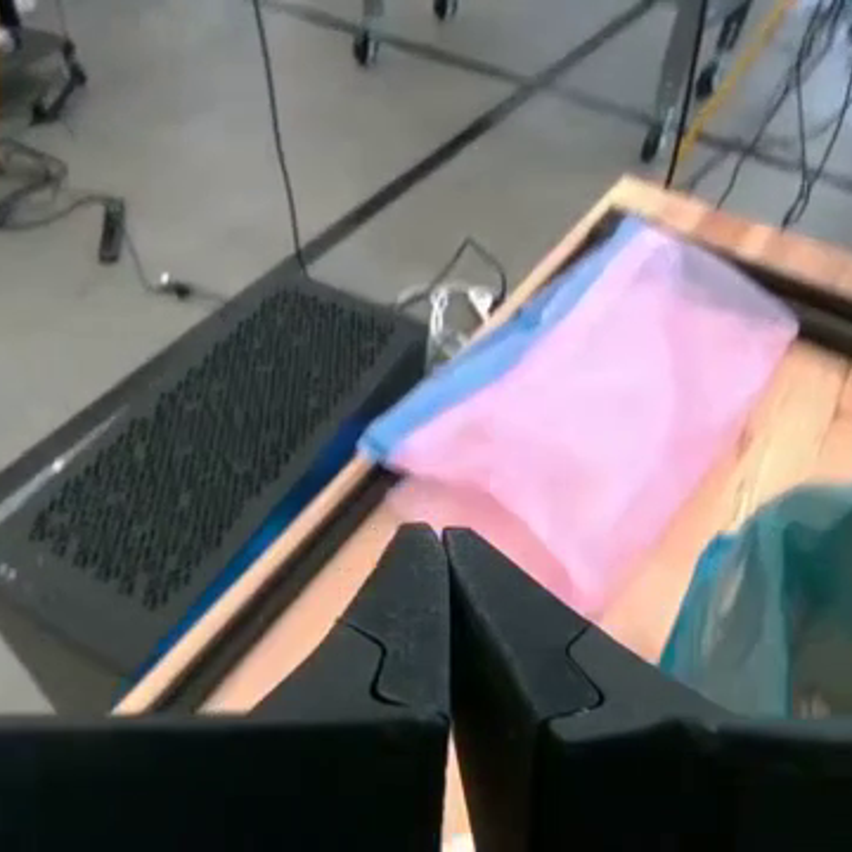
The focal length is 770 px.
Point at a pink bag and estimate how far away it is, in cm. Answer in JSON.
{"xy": [562, 462], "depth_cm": 57.8}
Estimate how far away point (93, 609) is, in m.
0.750
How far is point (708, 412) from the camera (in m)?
0.641
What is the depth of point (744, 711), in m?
0.266
